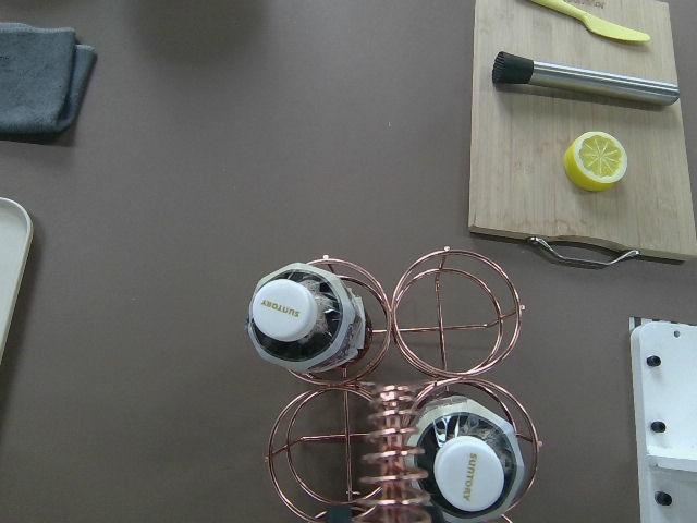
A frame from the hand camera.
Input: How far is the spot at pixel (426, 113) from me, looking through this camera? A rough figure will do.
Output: 55 cm
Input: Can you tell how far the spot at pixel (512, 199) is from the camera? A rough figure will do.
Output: 52 cm
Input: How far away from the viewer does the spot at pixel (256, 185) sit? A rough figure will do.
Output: 51 cm
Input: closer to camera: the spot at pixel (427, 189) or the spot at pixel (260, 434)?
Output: The spot at pixel (260, 434)
